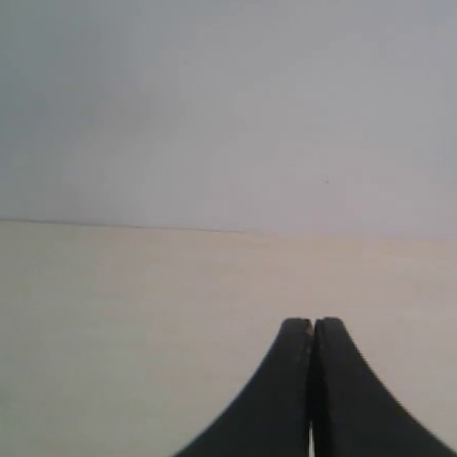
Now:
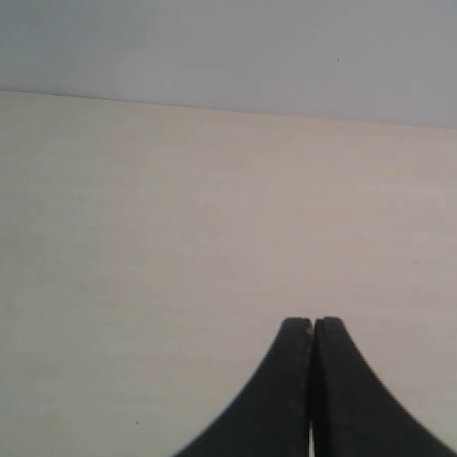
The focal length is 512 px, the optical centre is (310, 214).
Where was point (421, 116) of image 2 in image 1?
[421, 233]
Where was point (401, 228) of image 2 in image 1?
[407, 364]
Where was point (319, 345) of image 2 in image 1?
on the gripper
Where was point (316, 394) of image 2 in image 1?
on the gripper
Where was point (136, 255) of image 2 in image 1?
[140, 411]
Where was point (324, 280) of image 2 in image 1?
hidden
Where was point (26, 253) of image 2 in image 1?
[31, 414]
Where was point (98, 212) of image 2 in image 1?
[103, 362]
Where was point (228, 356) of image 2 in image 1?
out of view
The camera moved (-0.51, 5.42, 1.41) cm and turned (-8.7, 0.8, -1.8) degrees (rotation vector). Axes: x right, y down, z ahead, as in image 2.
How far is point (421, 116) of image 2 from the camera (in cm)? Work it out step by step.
Match in image 1: (421, 233)
Lens distortion: small
With the camera's turn undone = (421, 233) rotated by (8.7, -0.8, 1.8) degrees = (415, 158)
Parallax in y = 158 - 116 = 42 px
Pixels from centre = 158 - 214 = -56 px
Depth = (focal length * move down - pixels from centre * move ahead) / parallax = (512 * 5.42 - (-56) * 1.41) / 42 = (2775.04 - (-78.96)) / 42 = 2854 / 42 = 68.0 cm
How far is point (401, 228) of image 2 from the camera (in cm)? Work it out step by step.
Match in image 1: (407, 364)
Lens distortion: small
With the camera's turn undone = (407, 364) rotated by (8.7, -0.8, 1.8) degrees = (393, 285)
Parallax in y = 285 - 228 = 57 px
Pixels from centre = 285 - 214 = 71 px
Depth = (focal length * move down - pixels from centre * move ahead) / parallax = (512 * 5.42 - 71 * 1.41) / 57 = (2775.04 - 100.11) / 57 = 2674.93 / 57 = 46.9 cm
